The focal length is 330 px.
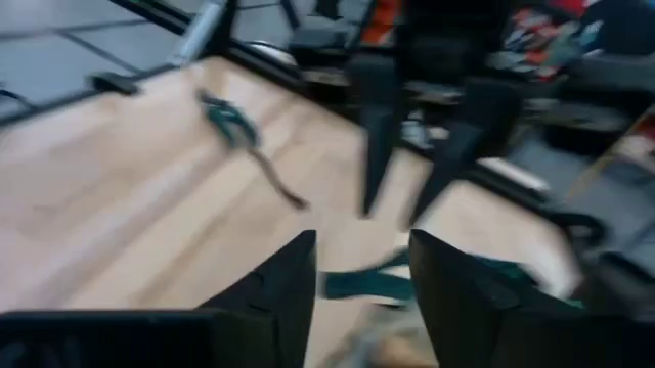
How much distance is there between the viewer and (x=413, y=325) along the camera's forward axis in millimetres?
329

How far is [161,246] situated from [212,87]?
1.076 ft

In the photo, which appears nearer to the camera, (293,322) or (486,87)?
(293,322)

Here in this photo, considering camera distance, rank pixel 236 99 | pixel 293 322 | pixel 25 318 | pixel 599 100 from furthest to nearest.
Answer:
pixel 236 99, pixel 599 100, pixel 293 322, pixel 25 318

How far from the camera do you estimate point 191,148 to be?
0.41 m

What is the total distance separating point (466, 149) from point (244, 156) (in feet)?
1.07

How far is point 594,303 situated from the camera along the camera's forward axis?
1.149 feet

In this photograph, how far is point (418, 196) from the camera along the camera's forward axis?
16.1 centimetres

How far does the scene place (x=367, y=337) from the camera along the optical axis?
0.989ft

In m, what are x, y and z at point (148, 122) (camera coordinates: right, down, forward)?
(-0.228, -0.081, 0.415)

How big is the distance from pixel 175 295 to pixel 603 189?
4.07m

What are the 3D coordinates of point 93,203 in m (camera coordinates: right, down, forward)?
(-0.217, 0.016, 0.301)

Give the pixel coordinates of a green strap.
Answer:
(357, 284)

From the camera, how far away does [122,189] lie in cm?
32.4

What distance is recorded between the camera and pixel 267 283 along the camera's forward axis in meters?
0.07

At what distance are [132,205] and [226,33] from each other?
416 mm

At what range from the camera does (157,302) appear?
258 mm
